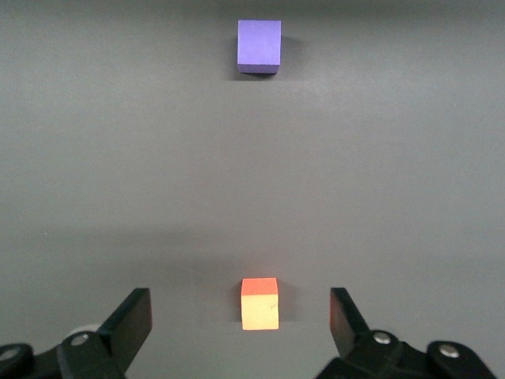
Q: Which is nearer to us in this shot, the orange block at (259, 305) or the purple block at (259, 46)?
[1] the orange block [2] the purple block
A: 2
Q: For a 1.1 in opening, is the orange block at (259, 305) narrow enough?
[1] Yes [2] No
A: 2
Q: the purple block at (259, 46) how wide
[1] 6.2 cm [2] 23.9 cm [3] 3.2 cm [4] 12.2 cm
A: 1
